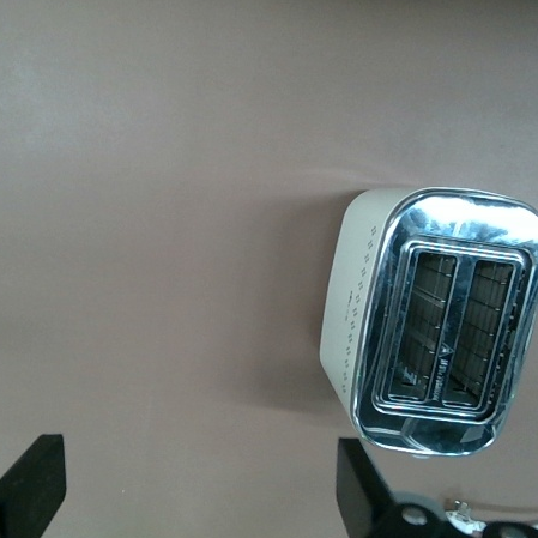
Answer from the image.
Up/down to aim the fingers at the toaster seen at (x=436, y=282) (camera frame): up
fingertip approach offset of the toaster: 26.8 cm
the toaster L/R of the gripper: right
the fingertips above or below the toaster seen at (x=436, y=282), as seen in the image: below
